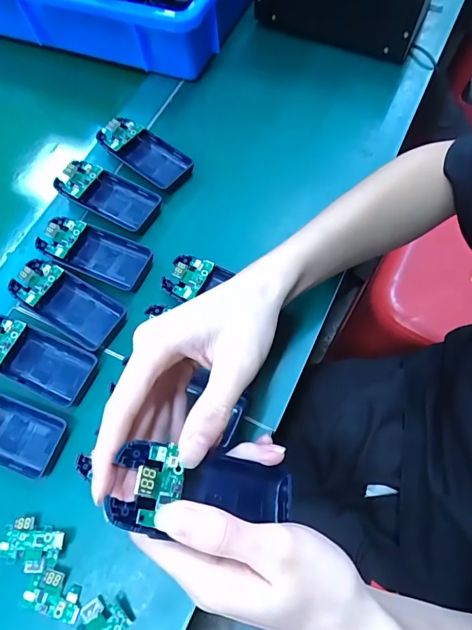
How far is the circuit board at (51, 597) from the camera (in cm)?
28.1
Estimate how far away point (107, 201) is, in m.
0.385
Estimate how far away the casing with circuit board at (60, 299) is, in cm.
35.9
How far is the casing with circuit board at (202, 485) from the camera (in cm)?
22.4
